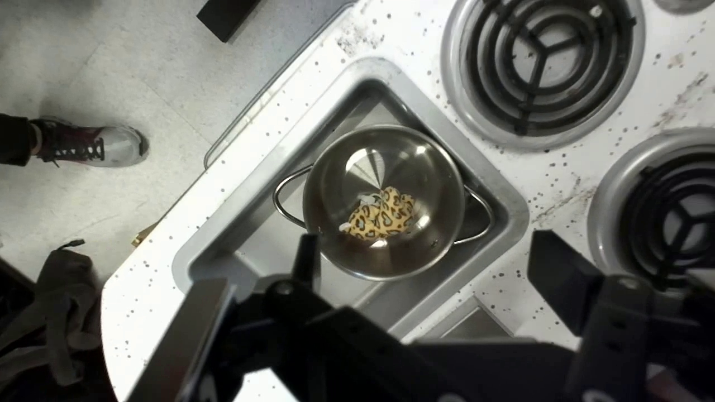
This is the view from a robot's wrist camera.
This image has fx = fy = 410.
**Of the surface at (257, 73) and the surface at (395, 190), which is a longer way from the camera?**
surface at (257, 73)

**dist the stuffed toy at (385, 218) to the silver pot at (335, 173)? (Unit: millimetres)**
56

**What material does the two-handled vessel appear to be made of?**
It appears to be made of shiny metal.

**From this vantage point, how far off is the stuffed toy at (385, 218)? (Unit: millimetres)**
339

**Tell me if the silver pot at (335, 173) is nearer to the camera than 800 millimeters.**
Yes

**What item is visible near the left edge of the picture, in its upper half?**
A shoe on a person's foot

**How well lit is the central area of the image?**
Well lit, with some bright reflections

